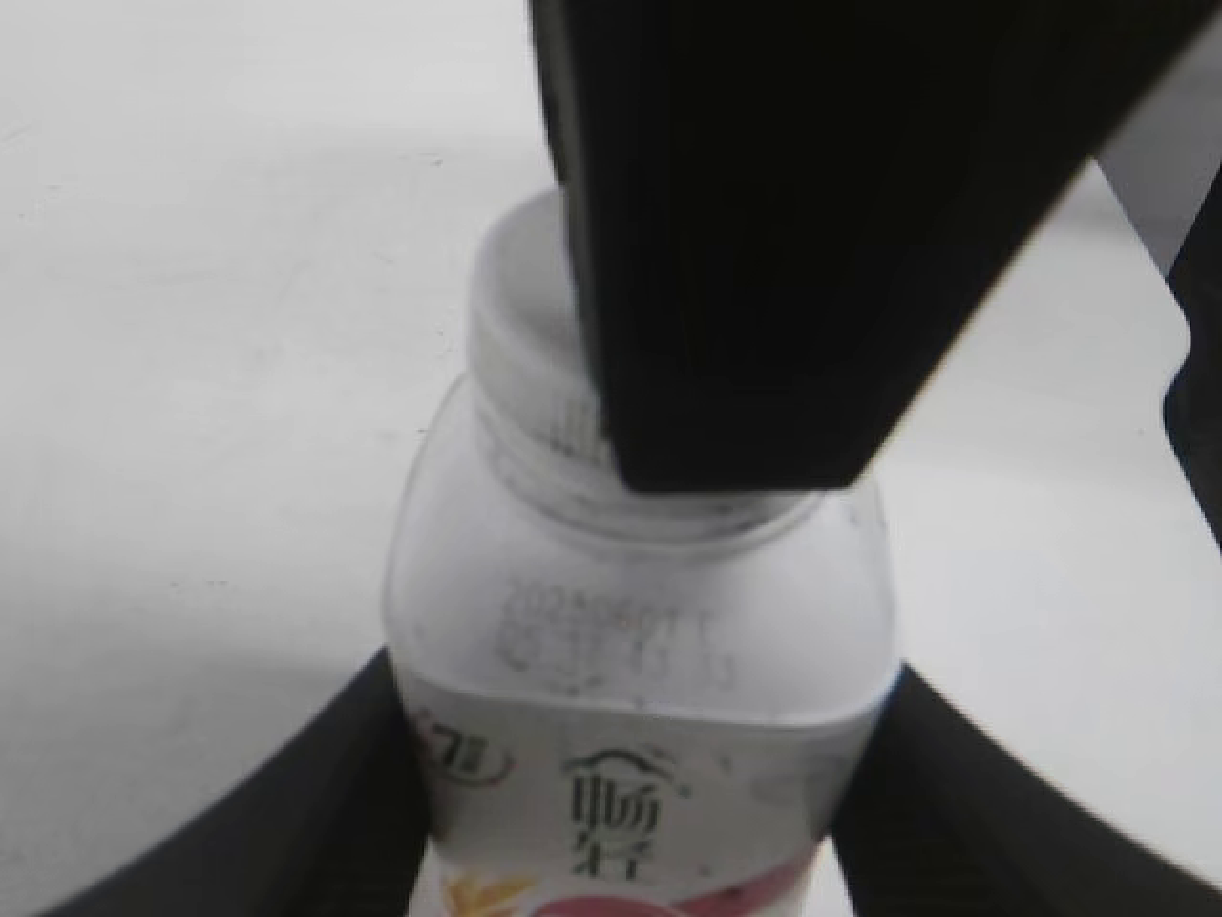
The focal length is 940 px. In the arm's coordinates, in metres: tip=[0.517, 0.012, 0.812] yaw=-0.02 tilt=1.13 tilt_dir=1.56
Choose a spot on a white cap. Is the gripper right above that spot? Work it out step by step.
White cap: pixel (524, 335)
Going straight down, the gripper lands at: (632, 704)
Gap right in the image ~ -0.010 m
Gap up in the image ~ 0.005 m
Image right, in the arm's axes = (cos(yaw), sin(yaw)) = (cos(-0.02), sin(-0.02)) = (1.000, -0.020)
Image up, in the arm's axes = (-sin(yaw), cos(yaw)) = (0.020, 1.000)
Move = gap right * image right + gap up * image up = -0.010 * (1.000, -0.020) + 0.005 * (0.020, 1.000) = (-0.010, 0.005) m
New position = tip + move = (0.517, 0.012) + (-0.010, 0.005) = (0.507, 0.017) m
Distance to move = sqrt((-0.010)**2 + 0.005**2) = 0.011 m
Lined up (within 0.02 m)? 0.011 < 0.02, so yes
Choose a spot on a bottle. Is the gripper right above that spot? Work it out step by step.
Bottle: pixel (646, 682)
Going straight down, the gripper lands at: (632, 704)
Gap right in the image ~ 0.001 m
Gap up in the image ~ -0.015 m (measured in the arm's xy plane; from this camera angle, the point appears above the landing spot)
Image right, in the arm's axes = (cos(yaw), sin(yaw)) = (cos(-0.02), sin(-0.02)) = (1.000, -0.020)
Image up, in the arm's axes = (-sin(yaw), cos(yaw)) = (0.020, 1.000)
Move = gap right * image right + gap up * image up = 0.001 * (1.000, -0.020) + (-0.015) * (0.020, 1.000) = (0.001, -0.015) m
New position = tip + move = (0.517, 0.012) + (0.001, -0.015) = (0.518, -0.003) m
Distance to move = sqrt(0.001**2 + (-0.015)**2) = 0.015 m
Lined up (within 0.02 m)? 0.015 < 0.02, so yes
